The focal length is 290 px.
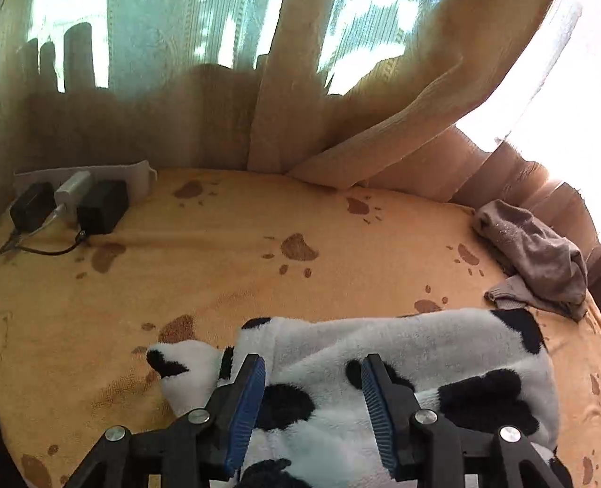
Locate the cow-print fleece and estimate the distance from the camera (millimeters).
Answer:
(420, 361), 144 millimeters

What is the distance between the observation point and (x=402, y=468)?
0.054m

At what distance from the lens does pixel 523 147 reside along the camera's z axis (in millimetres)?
406

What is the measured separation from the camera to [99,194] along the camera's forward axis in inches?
10.59

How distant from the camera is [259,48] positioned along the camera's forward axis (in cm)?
30.0

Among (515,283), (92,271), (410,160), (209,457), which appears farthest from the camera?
(410,160)

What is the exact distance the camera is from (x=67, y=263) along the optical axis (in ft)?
0.781

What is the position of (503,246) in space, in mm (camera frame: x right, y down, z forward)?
(318, -7, 376)

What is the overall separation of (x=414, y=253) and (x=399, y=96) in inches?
8.06

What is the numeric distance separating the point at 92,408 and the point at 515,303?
49.4 centimetres

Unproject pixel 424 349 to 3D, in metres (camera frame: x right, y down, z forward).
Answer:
(0.072, 0.059, 0.148)

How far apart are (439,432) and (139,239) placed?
0.313m

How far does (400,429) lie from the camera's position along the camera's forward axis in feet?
0.212

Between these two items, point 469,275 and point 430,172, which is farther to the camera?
point 430,172

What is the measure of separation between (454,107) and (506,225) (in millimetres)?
236

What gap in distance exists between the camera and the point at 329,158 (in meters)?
0.376

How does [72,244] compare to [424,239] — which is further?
[424,239]

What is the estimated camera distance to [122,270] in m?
0.248
